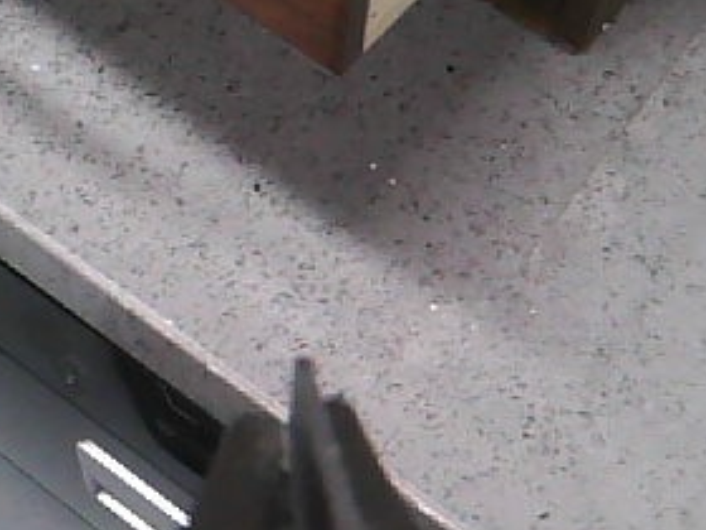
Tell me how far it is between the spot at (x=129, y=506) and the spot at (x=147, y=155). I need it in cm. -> 29.5 cm
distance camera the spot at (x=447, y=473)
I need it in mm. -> 368 mm
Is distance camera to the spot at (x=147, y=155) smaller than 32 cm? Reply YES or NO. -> NO
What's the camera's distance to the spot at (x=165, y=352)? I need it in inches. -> 15.5 in
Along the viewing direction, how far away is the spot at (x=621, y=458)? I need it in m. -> 0.374 m
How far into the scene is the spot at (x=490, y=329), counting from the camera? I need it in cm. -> 39.0 cm
